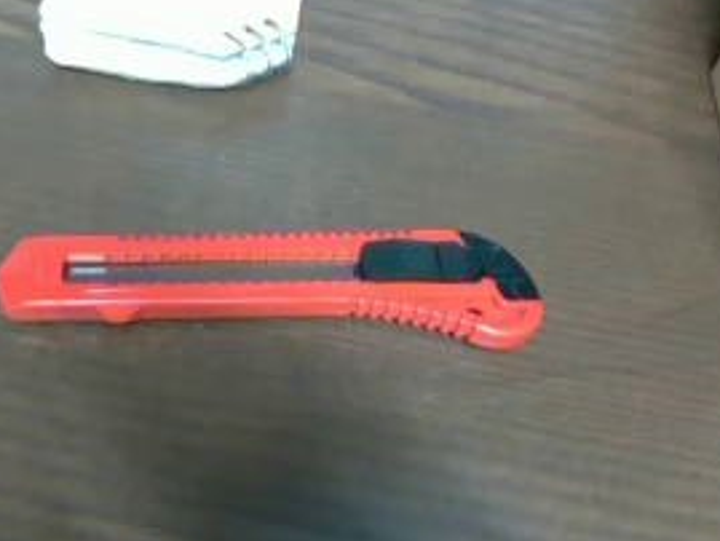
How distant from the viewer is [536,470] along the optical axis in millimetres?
226

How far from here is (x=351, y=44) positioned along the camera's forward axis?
316 millimetres

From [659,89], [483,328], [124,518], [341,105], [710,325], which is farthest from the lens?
[659,89]

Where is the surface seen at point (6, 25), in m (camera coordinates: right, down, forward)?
(-0.118, -0.082, 0.287)

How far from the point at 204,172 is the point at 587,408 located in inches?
5.15

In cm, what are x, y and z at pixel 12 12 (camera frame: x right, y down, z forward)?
(-11.8, -8.7, 29.2)

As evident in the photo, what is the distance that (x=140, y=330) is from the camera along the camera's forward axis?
0.227 m

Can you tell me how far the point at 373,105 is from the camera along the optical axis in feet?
0.978

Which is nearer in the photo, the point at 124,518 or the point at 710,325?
the point at 124,518

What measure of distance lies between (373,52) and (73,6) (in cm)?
10.4

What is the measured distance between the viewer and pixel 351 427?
0.222 metres

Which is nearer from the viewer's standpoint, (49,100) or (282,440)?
(282,440)

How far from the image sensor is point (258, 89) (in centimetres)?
29.2

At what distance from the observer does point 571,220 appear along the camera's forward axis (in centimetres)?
28.3

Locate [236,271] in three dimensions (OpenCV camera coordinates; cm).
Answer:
(-3.4, 0.1, 23.8)

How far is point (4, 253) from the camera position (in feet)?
0.763

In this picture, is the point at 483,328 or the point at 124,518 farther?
the point at 483,328

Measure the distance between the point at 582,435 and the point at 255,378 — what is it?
8.9 centimetres

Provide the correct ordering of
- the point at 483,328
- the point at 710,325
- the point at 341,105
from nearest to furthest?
the point at 483,328
the point at 710,325
the point at 341,105

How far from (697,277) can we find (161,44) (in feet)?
0.599

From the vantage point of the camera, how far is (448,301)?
0.786ft

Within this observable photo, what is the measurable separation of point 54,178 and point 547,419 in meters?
0.156

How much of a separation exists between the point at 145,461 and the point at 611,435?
0.123 meters
